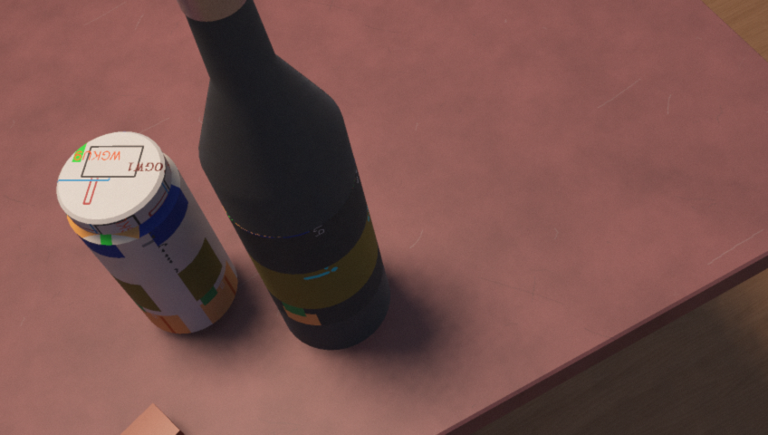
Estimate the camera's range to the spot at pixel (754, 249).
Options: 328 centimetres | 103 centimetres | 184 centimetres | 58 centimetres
58 centimetres
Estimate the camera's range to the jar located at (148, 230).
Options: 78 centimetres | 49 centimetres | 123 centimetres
49 centimetres
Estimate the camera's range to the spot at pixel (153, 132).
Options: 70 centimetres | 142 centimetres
70 centimetres
